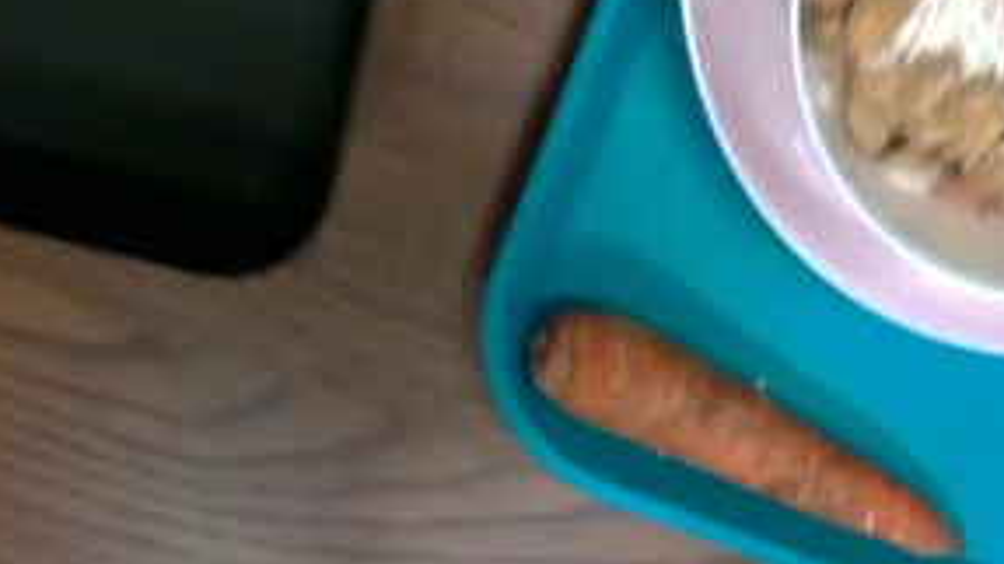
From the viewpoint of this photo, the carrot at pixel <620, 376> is 263 mm away.
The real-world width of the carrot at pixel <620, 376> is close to 21 mm.
